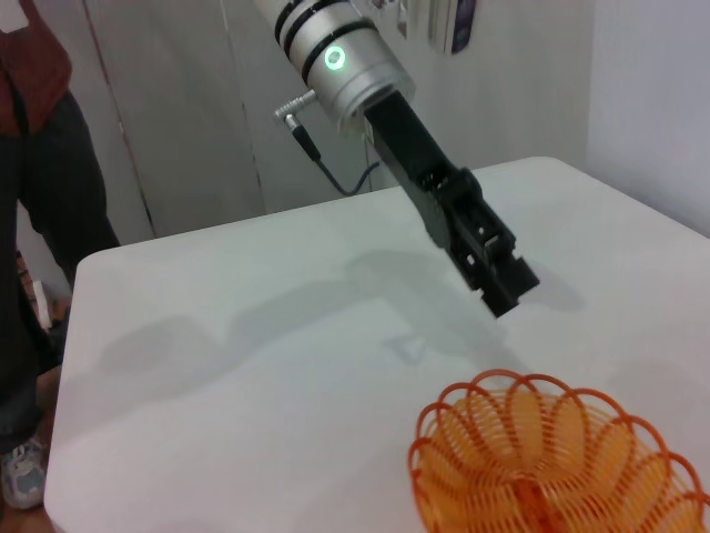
**Question:** Give a pixel on the basket, and its distance along the optical axis in millimetres.
**Answer:** 555,468, 397 mm

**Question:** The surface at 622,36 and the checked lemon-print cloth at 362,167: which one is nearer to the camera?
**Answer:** not in frame

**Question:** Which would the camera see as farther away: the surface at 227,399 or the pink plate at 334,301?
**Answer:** not in the image

